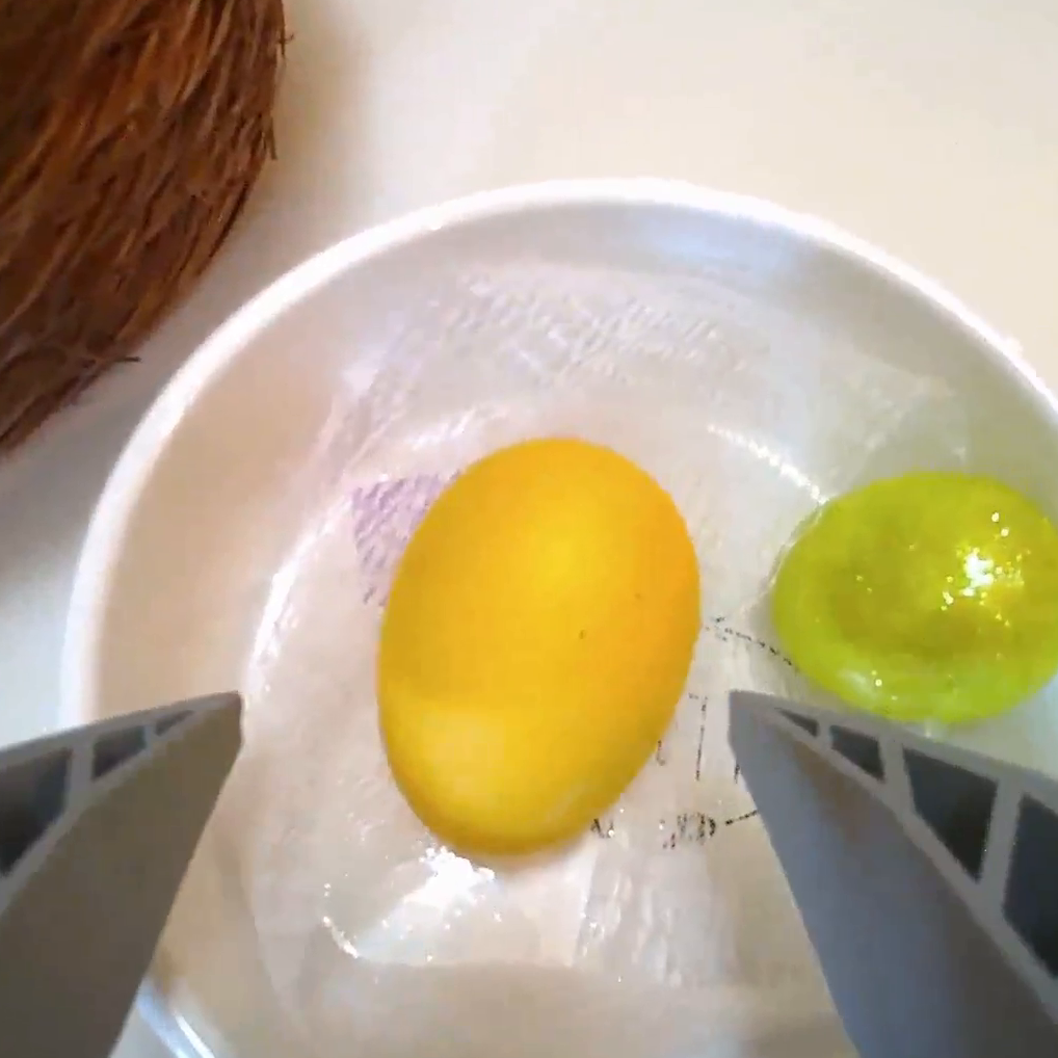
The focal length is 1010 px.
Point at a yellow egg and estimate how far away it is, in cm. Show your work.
Position in the image: (546, 583)
Endpoints: (485, 855), (583, 441)
Span in the image = sqrt((583 - 485)^2 + (855 - 441)^2) = 425 px
Actual span ≈ 5.4 cm
Depth = focal length * actual span / span in the image = 1010 * 5.4 / 425 = 12.8 cm
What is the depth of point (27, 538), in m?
0.181
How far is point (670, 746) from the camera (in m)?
0.153
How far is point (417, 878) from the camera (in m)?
0.144
